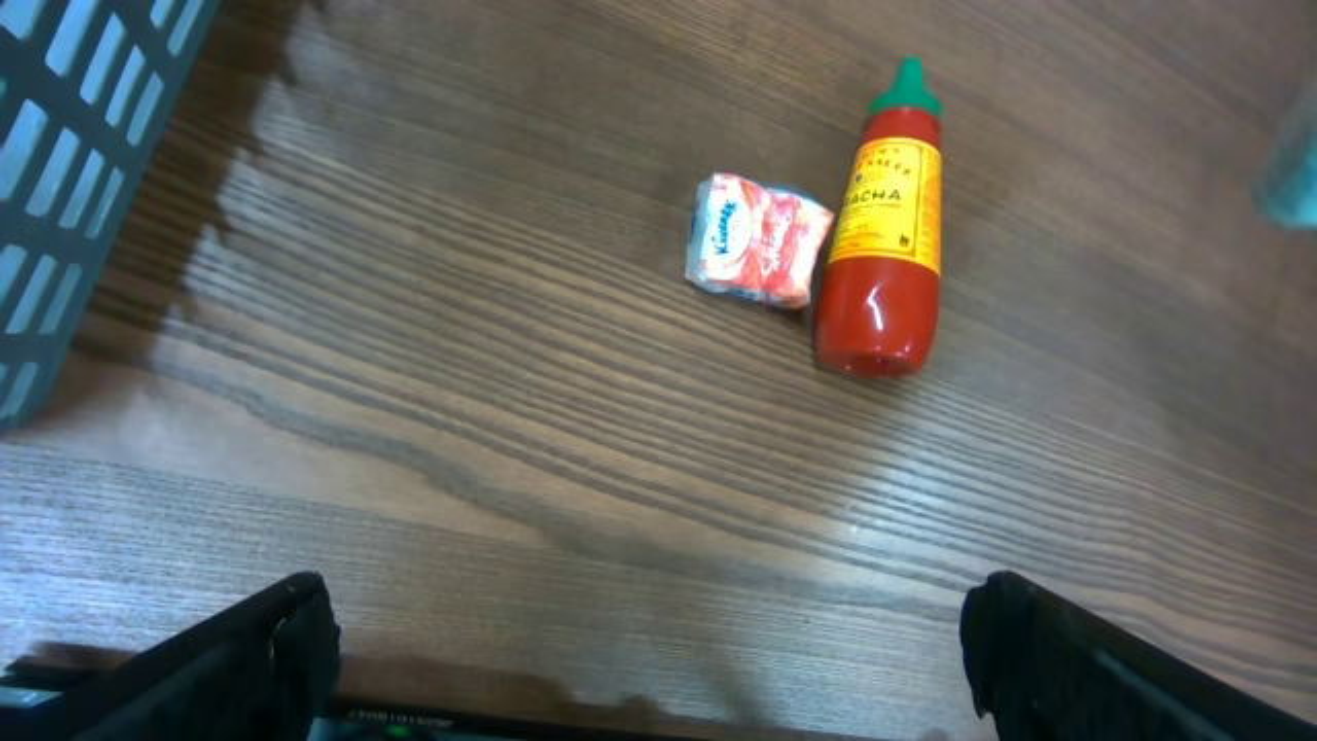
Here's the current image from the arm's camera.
What is the camera-relative position of the bottle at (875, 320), in m, with the axes x right, y down, z forward?
=> (0.109, -0.026, 0.335)
quick one: x, y, z of the package from the camera in m? axes x right, y down, z forward.
=> (0.052, -0.074, 0.335)
